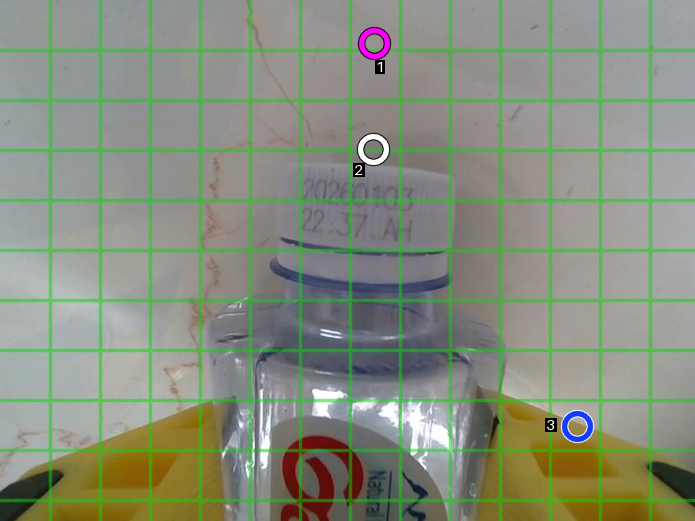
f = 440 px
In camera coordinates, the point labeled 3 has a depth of 8cm.
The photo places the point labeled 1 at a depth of 10cm.
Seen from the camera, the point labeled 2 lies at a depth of 11cm.
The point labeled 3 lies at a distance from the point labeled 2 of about 7cm.
